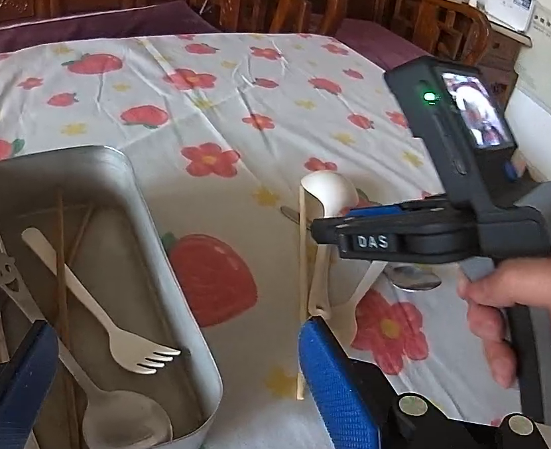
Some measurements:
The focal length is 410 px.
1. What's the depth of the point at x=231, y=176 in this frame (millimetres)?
361
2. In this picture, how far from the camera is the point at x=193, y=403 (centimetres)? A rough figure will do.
21
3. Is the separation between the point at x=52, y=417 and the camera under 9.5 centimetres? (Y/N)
N
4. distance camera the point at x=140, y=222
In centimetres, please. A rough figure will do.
26
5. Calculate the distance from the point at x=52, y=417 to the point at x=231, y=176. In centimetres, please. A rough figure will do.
25
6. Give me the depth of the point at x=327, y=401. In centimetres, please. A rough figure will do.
10
